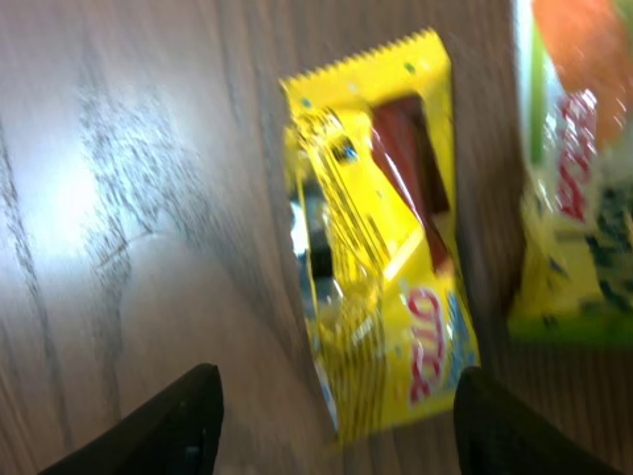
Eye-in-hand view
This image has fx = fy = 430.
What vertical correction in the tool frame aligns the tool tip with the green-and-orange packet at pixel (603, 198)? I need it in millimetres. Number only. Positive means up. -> +31
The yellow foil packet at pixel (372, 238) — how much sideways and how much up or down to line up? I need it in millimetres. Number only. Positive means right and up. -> (+11, +21)
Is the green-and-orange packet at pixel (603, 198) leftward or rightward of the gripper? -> right
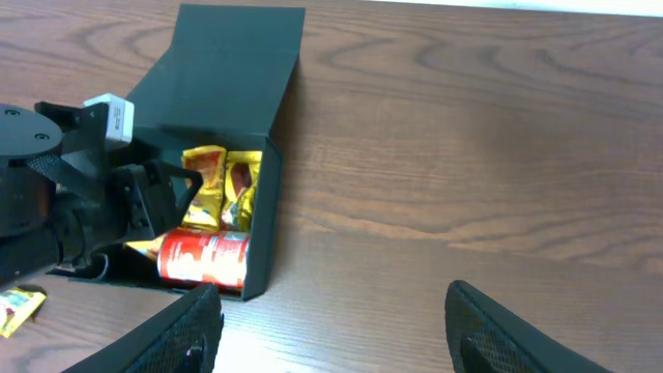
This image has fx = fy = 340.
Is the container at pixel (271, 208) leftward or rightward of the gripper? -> left
